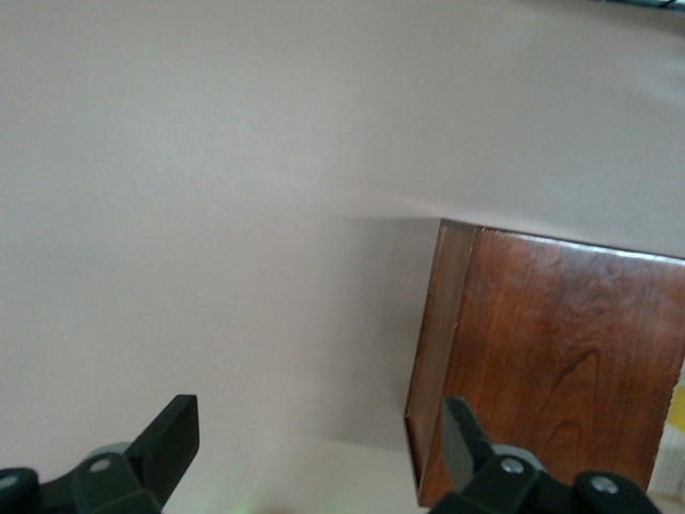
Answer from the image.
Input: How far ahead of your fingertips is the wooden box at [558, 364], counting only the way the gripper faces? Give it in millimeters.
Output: 298mm
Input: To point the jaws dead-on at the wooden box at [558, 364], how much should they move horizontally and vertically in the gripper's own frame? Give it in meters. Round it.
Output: right by 0.25m, then down by 0.08m
